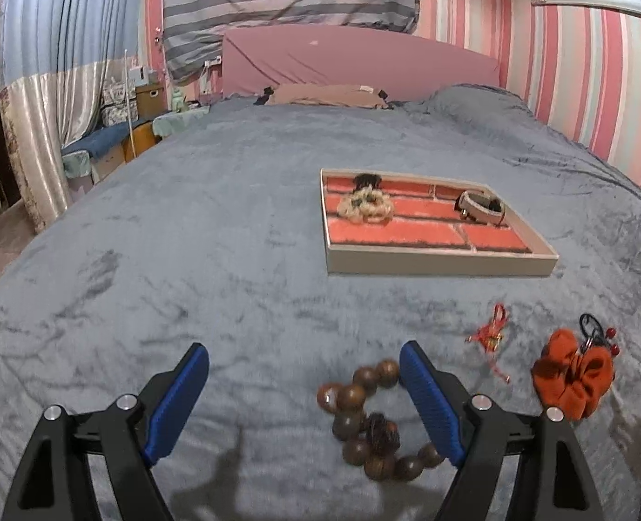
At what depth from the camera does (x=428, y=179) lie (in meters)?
0.482

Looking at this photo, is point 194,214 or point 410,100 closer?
point 194,214

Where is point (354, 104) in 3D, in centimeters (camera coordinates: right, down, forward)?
(20.7, -88.7, 145.3)

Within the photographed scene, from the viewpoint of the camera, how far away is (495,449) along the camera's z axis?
5.1 cm

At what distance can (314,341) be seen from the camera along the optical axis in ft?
0.765

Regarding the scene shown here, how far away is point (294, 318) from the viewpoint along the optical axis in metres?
0.252

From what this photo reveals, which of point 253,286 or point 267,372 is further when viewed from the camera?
point 253,286

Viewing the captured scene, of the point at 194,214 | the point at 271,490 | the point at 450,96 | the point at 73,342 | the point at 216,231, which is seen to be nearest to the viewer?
the point at 271,490

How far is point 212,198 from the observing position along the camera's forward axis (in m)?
0.442

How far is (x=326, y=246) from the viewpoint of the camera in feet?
0.973

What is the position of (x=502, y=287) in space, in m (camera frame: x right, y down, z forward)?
(0.220, 0.031, 0.294)

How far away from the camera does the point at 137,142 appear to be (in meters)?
1.465

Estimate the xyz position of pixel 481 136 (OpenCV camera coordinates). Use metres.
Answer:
(0.695, -0.530, 1.008)

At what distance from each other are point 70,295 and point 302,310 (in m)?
0.280

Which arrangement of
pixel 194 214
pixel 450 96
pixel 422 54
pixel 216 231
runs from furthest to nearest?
1. pixel 422 54
2. pixel 450 96
3. pixel 194 214
4. pixel 216 231

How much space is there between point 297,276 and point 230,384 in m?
0.136

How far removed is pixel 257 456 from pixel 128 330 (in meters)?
0.169

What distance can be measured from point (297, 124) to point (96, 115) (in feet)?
5.075

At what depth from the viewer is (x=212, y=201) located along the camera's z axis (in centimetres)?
43.2

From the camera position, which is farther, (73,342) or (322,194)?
(322,194)

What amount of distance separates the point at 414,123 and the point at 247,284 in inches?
46.12

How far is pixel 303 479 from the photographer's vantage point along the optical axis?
143mm

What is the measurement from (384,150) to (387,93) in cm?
126.3
